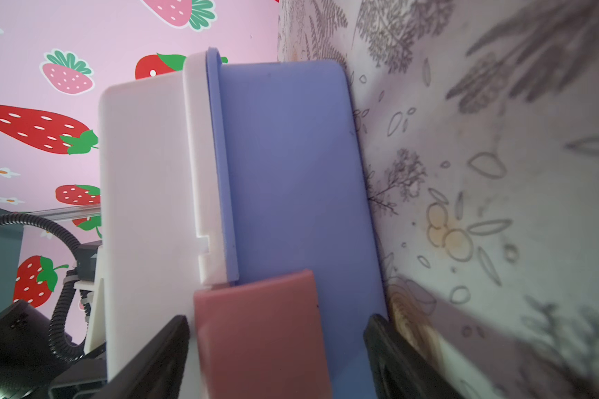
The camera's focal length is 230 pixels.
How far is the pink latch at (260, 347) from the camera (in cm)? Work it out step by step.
Real size ≈ 4.8 cm
Edges: (199, 357), (323, 338)
Size in pixels = √((323 - 199)² + (357 - 338)²) = 125 px
Depth = focal length · real size / size in pixels = 230 · 4.8 / 125 = 8.8 cm
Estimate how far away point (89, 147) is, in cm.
57.6
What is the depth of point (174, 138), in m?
0.105
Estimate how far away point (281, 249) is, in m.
0.100
